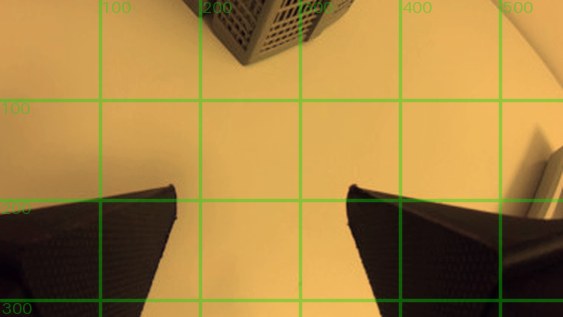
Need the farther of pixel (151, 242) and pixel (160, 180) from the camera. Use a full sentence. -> Of pixel (151, 242) and pixel (160, 180), the more distant from the viewpoint is pixel (160, 180).
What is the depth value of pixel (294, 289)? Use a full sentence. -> From where the picture was taken, pixel (294, 289) is about 20.8 centimeters away.
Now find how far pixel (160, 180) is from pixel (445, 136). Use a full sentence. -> As the crow flies, pixel (445, 136) to pixel (160, 180) is 25.9 centimeters.
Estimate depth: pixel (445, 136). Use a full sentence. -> Pixel (445, 136) lies at roughly 30.5 centimeters from the camera.
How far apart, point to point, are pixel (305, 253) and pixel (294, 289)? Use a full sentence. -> distance from pixel (305, 253) to pixel (294, 289) is roughly 2.5 centimeters
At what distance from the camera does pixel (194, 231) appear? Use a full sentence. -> Pixel (194, 231) has a depth from the camera of 20.3 centimeters.
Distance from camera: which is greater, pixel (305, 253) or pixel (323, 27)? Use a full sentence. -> As for pixel (305, 253) and pixel (323, 27), the farther away is pixel (323, 27).
